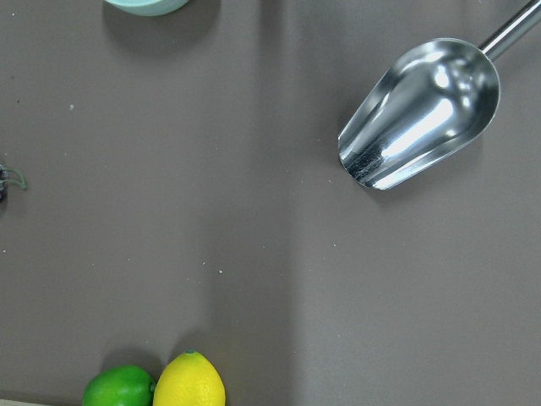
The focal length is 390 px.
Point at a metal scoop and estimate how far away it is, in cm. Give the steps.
Pixel: (436, 97)
Opposite edges: (420, 46), (474, 138)
Apparent size = sqrt((474 - 420)^2 + (138 - 46)^2) = 107 px
True size: about 9.5 cm
Depth = focal length * true size / apparent size = 390 * 9.5 / 107 = 34.6 cm
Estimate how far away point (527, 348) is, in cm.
35.3
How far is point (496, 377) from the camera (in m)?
0.355
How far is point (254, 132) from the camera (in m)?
0.400
